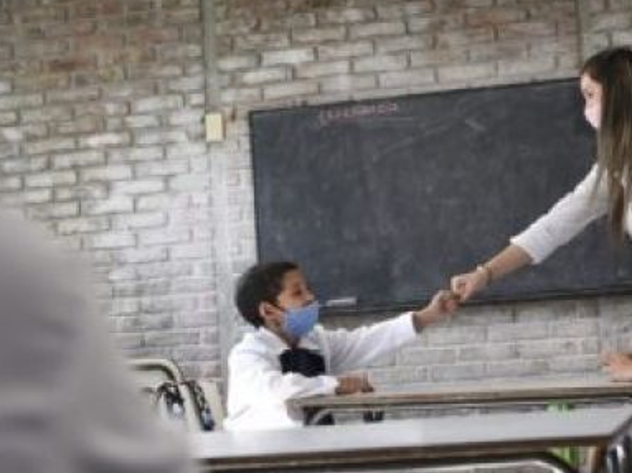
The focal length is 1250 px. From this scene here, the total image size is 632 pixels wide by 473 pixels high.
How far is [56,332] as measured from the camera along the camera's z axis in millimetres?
609

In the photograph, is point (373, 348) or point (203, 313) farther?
point (203, 313)

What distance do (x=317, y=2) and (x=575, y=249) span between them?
167 cm

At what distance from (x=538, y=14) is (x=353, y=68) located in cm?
88

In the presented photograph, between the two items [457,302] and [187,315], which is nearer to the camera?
[457,302]

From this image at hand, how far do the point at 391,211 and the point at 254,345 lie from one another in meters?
1.82

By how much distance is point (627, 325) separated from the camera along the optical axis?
210 inches

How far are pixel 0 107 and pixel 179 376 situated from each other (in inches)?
88.1

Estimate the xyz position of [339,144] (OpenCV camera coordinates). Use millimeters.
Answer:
(109, -420, 5737)

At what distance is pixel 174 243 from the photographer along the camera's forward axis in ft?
19.9

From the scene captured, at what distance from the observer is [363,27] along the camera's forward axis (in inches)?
227

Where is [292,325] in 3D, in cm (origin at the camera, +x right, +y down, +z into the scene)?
(-7, 28, 393)

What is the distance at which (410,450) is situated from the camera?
6.51 ft

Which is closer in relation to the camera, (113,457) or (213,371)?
(113,457)

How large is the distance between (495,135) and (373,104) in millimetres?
588

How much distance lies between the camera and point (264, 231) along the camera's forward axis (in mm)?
5847

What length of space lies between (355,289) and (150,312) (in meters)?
1.06

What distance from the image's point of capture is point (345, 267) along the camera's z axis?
5.68 m

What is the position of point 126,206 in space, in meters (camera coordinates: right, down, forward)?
(-0.89, -0.14, 6.15)

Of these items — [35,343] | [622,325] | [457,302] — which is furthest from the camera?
[622,325]

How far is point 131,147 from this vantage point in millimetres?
6148

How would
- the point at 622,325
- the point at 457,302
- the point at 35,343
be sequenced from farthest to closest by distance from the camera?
the point at 622,325 > the point at 457,302 > the point at 35,343

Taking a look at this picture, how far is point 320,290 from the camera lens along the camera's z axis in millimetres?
5709
